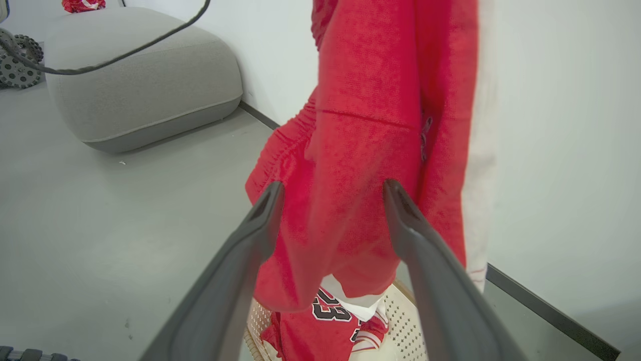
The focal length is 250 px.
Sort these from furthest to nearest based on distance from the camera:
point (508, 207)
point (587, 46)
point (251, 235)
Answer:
point (508, 207) → point (587, 46) → point (251, 235)

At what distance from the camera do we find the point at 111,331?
479 millimetres

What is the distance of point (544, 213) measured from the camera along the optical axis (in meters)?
0.43

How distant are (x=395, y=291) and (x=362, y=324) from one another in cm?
11.7

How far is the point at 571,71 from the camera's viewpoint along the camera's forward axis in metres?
0.33

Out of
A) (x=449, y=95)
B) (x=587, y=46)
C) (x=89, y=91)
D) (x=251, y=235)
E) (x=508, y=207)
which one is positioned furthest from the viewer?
(x=89, y=91)

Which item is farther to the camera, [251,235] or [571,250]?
[571,250]

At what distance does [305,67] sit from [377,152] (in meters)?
0.75

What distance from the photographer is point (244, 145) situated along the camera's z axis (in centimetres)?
102.9

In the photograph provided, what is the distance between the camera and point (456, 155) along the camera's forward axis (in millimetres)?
113

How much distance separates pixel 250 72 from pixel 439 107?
3.620 feet

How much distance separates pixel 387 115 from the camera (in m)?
0.11

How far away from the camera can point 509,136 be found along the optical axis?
1.395 feet

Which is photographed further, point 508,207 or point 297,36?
point 297,36

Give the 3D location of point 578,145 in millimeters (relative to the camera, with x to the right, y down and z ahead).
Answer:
(384, -51, 355)

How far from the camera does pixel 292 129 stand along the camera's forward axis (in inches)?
6.17

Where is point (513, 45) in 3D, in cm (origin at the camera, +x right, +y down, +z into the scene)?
(29.3, -20.5, 36.7)

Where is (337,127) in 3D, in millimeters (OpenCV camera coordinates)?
(8, -24, 115)

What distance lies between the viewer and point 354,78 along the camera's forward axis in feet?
0.36

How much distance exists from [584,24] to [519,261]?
1.417 feet

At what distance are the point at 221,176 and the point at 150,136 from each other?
0.957ft

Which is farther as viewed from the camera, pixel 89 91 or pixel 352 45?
pixel 89 91

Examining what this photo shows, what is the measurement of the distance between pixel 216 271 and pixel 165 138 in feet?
3.54
